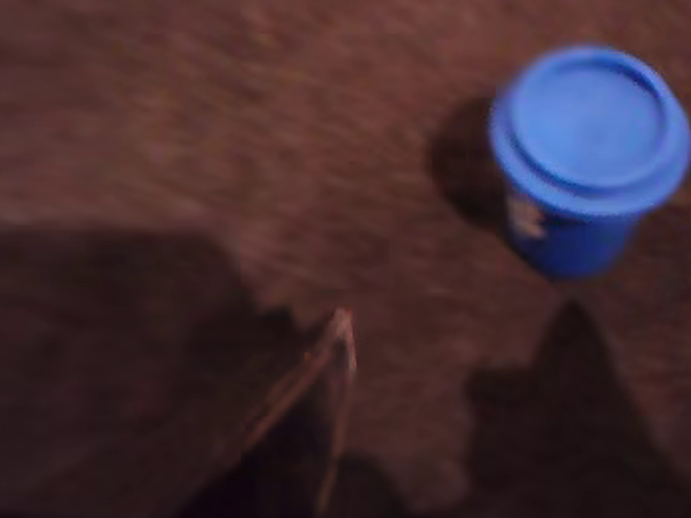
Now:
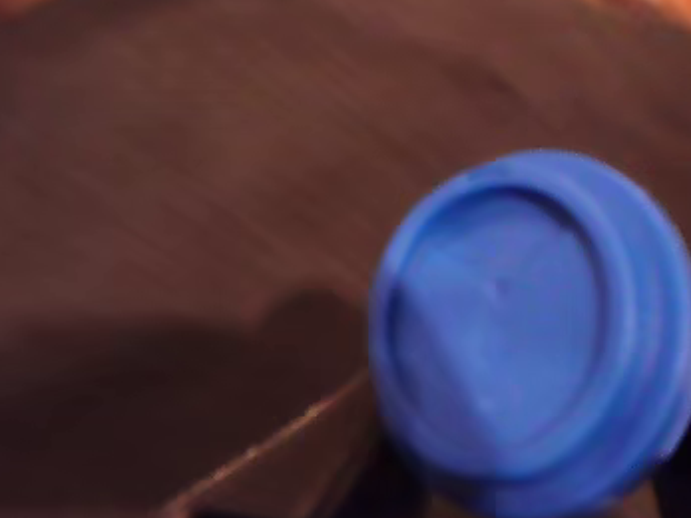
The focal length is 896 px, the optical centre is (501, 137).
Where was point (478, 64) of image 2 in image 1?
out of view
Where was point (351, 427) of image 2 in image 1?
on the gripper
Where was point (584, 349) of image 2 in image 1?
moved
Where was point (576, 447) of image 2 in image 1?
moved
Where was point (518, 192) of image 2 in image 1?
moved
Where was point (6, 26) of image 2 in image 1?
out of view
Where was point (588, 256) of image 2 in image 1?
moved
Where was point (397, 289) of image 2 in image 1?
moved
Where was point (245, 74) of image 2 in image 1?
out of view
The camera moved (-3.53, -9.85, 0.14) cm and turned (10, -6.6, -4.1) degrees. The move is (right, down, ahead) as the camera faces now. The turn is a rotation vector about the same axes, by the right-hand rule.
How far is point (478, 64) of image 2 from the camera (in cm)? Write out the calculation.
Match in image 1: out of view, so can't triangulate
Depth ≈ 35.3 cm
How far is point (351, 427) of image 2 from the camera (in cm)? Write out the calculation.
Match in image 1: it moves with the camera, so can't triangulate
Depth ≈ 9.3 cm
